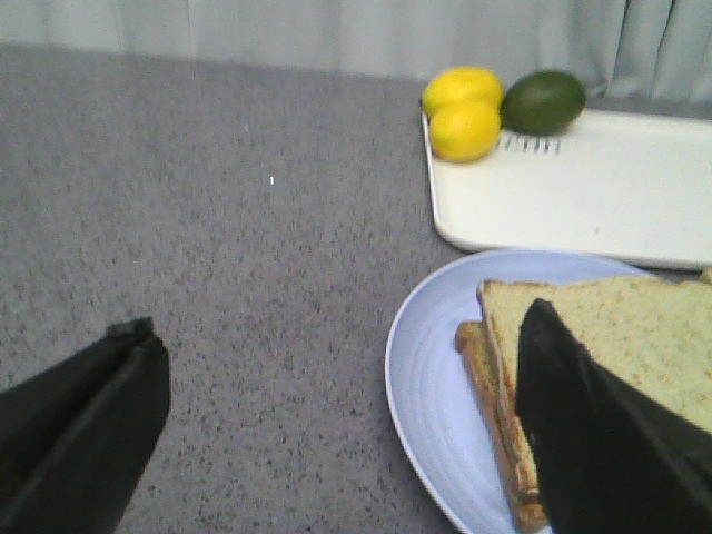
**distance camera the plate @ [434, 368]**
About 31.8cm.

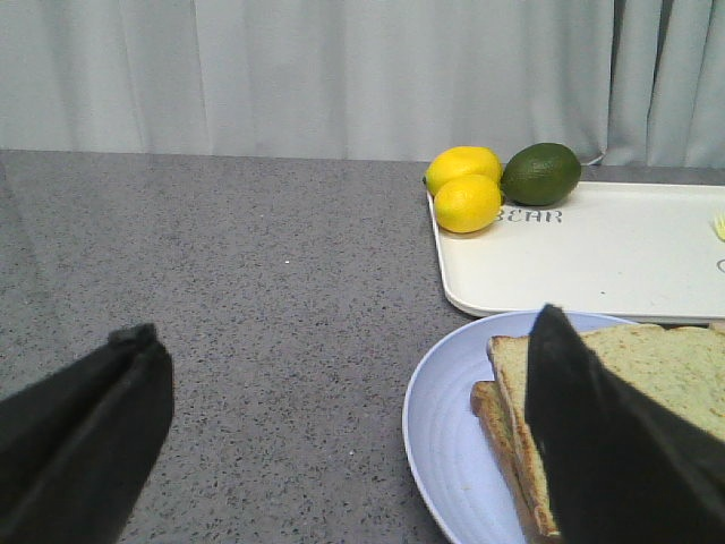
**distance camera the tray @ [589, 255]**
About 52.6cm.

